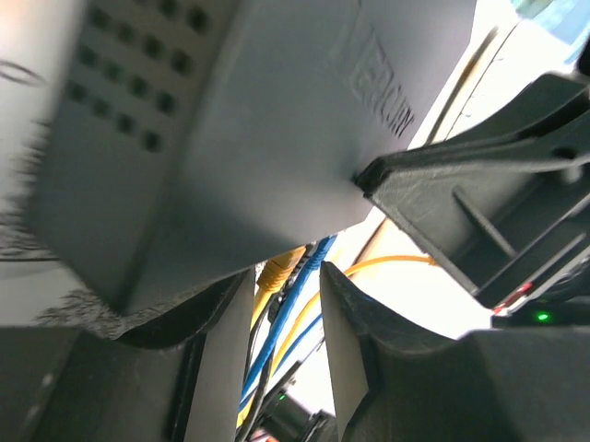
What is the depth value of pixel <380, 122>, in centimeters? It's roughly 11.0 centimeters from the lens.
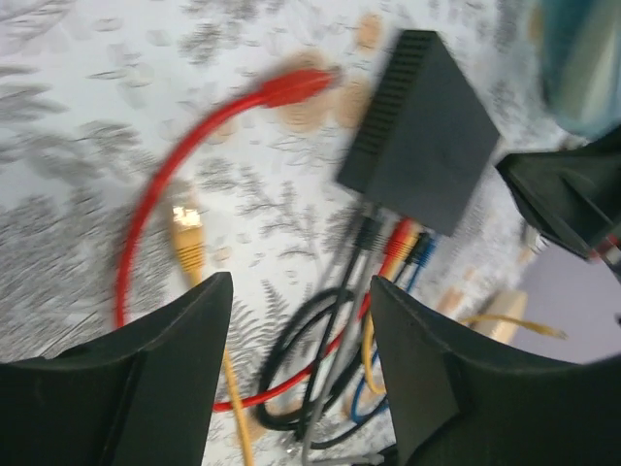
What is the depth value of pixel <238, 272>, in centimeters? It's roughly 21.3 centimeters from the lens.
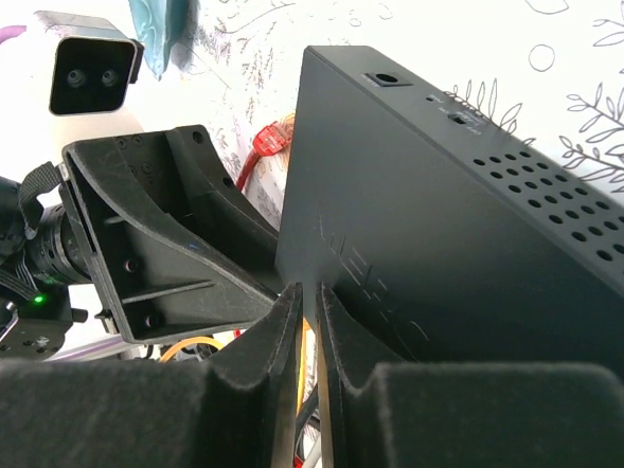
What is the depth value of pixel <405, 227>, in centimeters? It's roughly 10.5 centimeters from the lens.
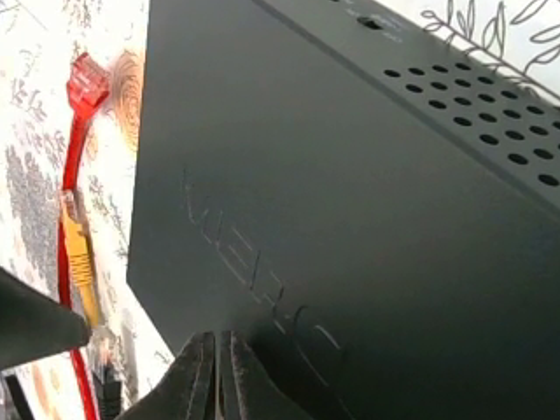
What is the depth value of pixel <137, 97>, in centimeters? It's roughly 23.4 centimeters from the lens.
